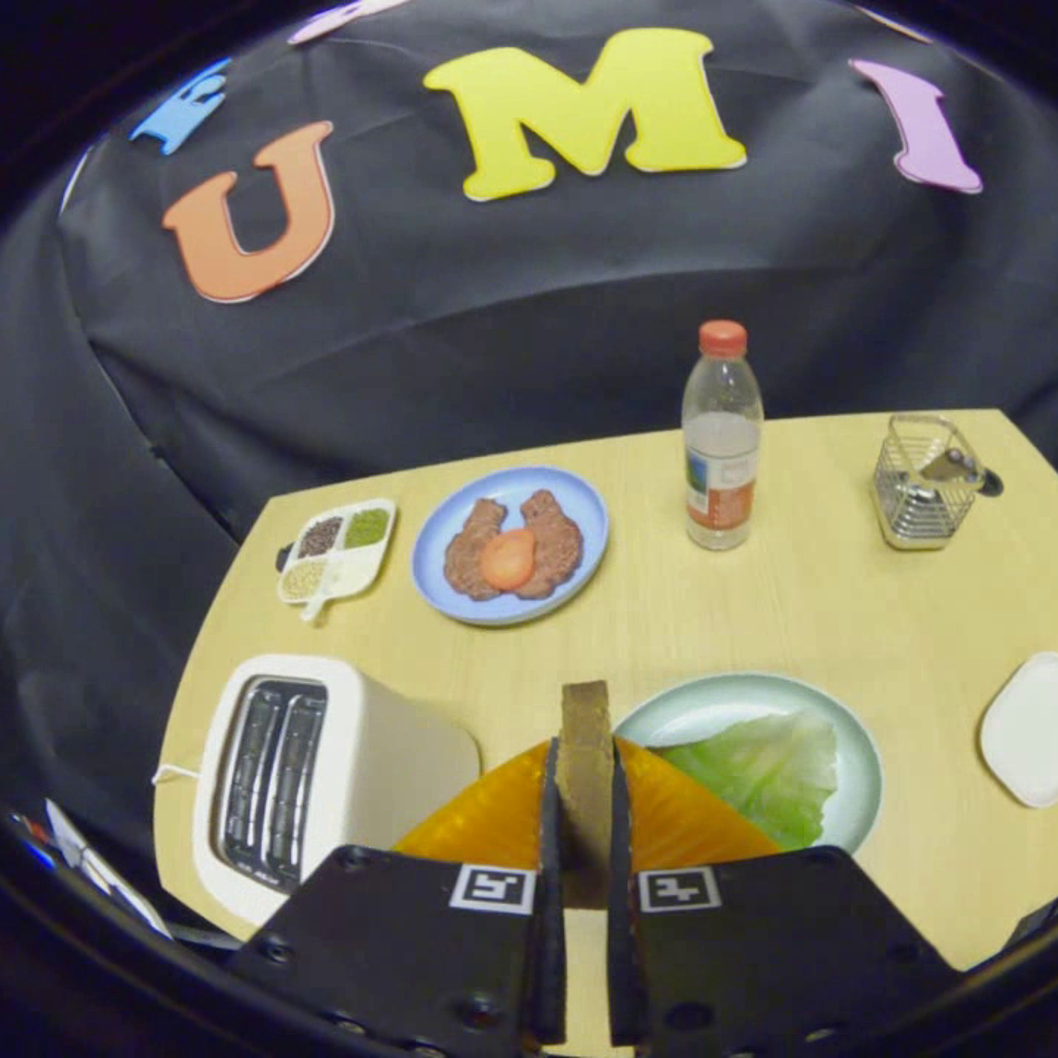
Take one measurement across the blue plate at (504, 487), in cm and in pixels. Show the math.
True size ≈ 21.1 cm
Edge pixels: (416, 584), (604, 509)
Size in pixels = √((604 - 416)² + (584 - 509)²) = 202 px
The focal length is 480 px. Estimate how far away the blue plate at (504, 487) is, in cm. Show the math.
Distance = focal length · true size / size in pixels = 480 · 21.1 / 202 = 50.1 cm
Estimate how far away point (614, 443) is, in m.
0.60
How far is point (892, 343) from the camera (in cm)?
57.9
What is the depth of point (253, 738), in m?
0.20
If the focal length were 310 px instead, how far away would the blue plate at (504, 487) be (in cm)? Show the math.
Distance = focal length · true size / size in pixels = 310 · 21.1 / 202 = 32.4 cm
